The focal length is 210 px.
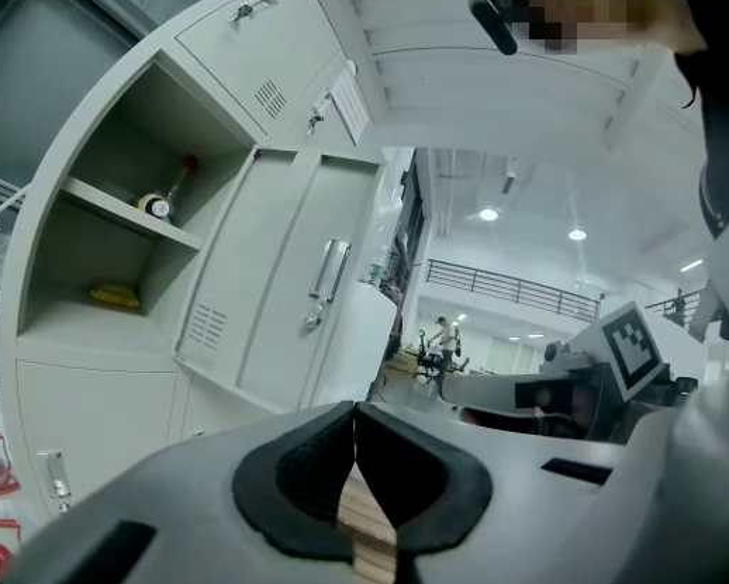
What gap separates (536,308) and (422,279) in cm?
328.6

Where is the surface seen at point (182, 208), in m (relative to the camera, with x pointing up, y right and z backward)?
(0.218, -0.464, -0.420)

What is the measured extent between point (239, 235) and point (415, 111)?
1.897m

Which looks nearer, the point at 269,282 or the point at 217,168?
the point at 269,282

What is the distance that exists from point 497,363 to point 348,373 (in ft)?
18.682

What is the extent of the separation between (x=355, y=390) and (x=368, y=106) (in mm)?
1989

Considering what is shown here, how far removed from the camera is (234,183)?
0.325 m

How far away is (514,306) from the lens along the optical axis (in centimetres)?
512.4

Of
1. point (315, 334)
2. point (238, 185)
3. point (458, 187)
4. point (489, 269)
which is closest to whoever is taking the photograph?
point (315, 334)

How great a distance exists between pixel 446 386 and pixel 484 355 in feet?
20.091

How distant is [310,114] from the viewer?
0.430 metres

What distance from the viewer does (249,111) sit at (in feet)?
0.968

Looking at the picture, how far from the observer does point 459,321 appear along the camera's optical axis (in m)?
5.462

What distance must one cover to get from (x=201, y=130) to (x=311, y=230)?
1.146 feet

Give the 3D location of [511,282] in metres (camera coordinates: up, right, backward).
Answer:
(0.283, 4.018, -5.219)

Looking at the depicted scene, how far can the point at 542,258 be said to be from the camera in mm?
4936

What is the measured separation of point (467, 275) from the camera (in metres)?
5.567

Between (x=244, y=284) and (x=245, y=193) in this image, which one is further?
(x=245, y=193)

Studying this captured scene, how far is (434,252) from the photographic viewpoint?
587.8 centimetres

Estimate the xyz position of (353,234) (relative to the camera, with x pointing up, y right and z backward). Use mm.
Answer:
(84, -15, -303)

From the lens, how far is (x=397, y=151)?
227.3 centimetres

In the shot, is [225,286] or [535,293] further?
[535,293]

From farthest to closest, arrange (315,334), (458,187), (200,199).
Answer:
(458,187)
(200,199)
(315,334)
